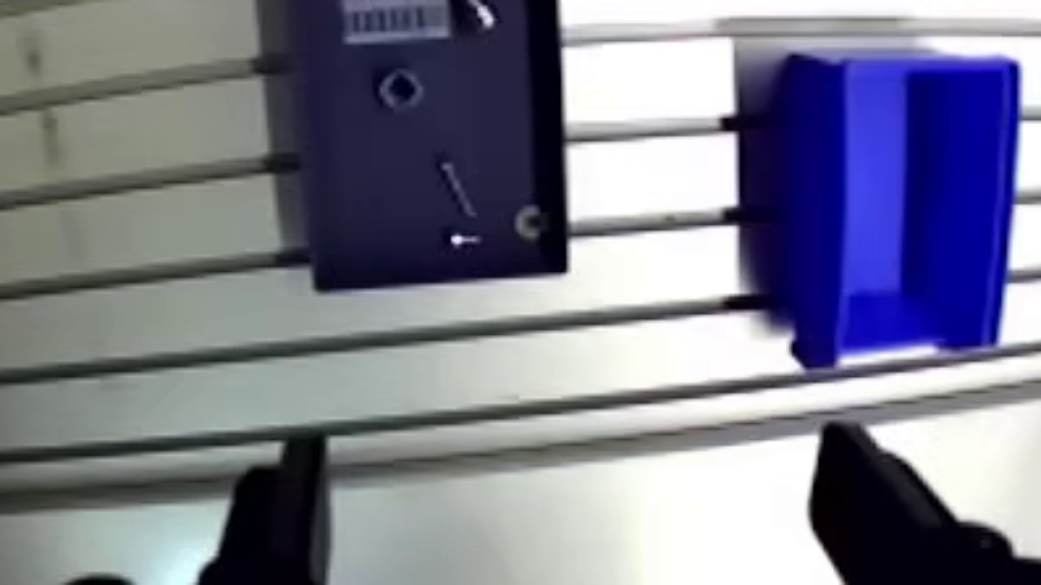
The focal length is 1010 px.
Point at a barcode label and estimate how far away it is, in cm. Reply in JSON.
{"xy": [392, 9], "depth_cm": 46.0}
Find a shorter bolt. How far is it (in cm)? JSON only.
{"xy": [457, 184], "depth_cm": 49.0}
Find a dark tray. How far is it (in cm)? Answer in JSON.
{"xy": [342, 177], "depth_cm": 49.1}
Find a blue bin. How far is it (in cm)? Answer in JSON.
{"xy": [898, 190], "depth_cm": 50.2}
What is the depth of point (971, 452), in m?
0.558
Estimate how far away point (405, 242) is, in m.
0.504
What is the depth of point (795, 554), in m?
0.589
